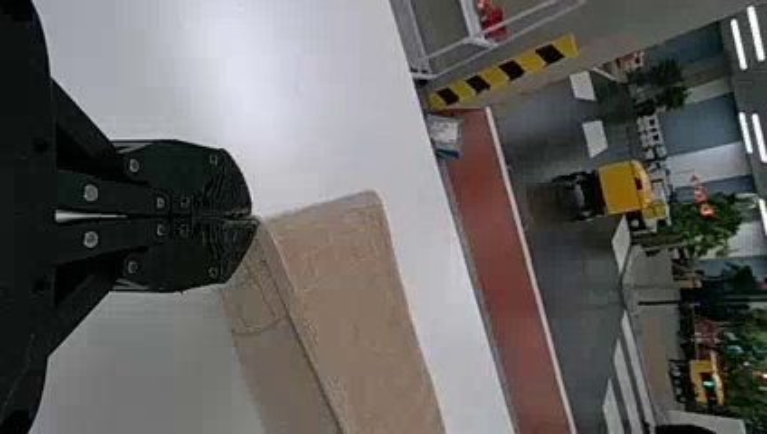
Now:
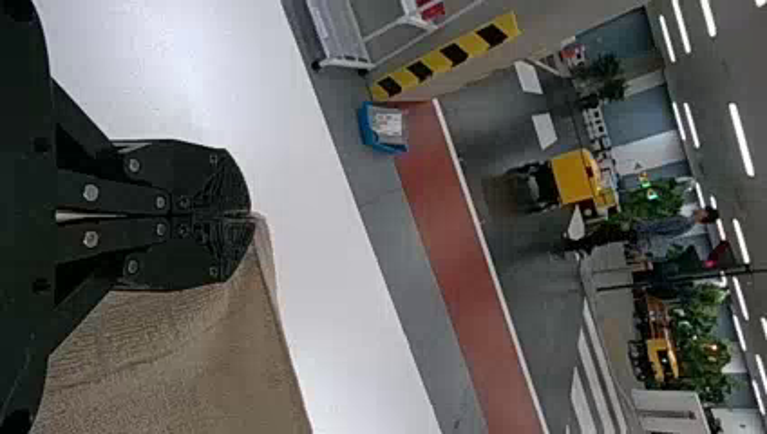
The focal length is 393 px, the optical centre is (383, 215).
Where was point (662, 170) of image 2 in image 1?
[723, 184]
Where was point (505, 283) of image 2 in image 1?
[544, 289]
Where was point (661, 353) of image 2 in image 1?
[704, 376]
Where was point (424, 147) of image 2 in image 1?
[475, 154]
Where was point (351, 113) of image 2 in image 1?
hidden
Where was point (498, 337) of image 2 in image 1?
[534, 340]
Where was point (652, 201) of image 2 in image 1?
[706, 217]
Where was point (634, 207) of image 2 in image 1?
[686, 221]
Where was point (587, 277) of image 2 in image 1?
[628, 290]
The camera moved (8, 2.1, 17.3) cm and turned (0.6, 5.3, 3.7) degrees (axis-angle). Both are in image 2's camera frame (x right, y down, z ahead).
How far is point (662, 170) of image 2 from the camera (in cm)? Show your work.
Same point in image 1: (723, 184)
Lens distortion: small
With the camera's turn undone = (723, 184) rotated by (-0.6, -5.3, -3.7) degrees = (661, 171)
Shift in x = 661 - 662 = -1 px, too small to triangulate
Depth ~ 1231.1 cm
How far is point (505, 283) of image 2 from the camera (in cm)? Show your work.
Same point in image 1: (544, 289)
Lens distortion: small
With the camera's turn undone = (544, 289) rotated by (-0.6, -5.3, -3.7) degrees = (508, 282)
Shift in x = 508 - 505 = 3 px, too small to triangulate
Depth ~ 318.1 cm
